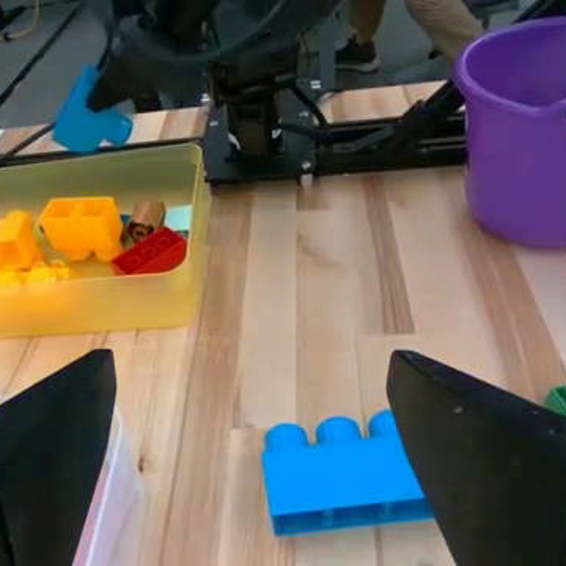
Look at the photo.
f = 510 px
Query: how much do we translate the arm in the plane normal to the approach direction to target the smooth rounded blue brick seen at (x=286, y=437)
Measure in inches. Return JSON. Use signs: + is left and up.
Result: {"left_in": -1.4, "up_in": -5.3}
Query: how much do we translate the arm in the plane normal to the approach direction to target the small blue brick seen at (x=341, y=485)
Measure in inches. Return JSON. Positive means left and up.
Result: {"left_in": -2.4, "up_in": -5.6}
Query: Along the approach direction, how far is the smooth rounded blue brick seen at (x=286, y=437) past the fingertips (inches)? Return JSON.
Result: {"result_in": 6.3}
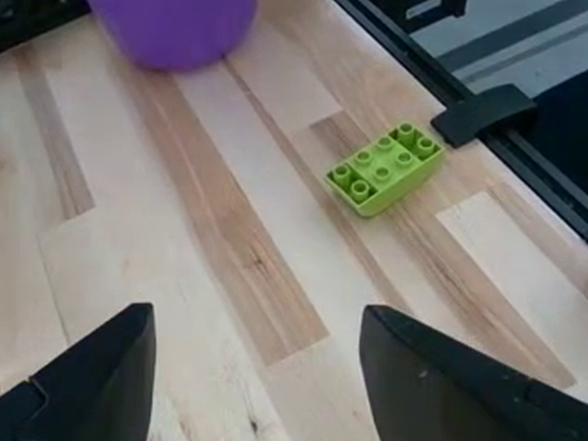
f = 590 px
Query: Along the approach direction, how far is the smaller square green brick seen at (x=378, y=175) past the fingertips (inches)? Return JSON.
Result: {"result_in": 9.1}
